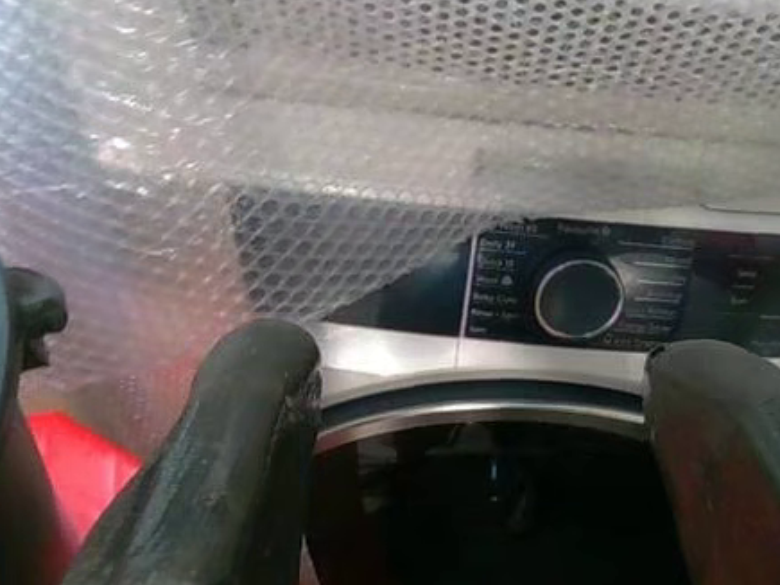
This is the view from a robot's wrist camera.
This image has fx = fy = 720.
Before I do anything, I need to know how wide the control dial at [580, 298] is.
Approximately 1.9 inches.
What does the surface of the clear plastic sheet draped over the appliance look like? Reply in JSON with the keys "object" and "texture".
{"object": "clear plastic sheet", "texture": "covered in small round bubbles"}
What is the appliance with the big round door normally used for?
It is normally used for washing clothes.
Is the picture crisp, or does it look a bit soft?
A bit soft and blurry
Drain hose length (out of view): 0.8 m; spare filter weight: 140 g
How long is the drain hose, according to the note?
0.8 m
How far back from the lens is the control dial at [580, 298]?
Approximately 15.7 inches.
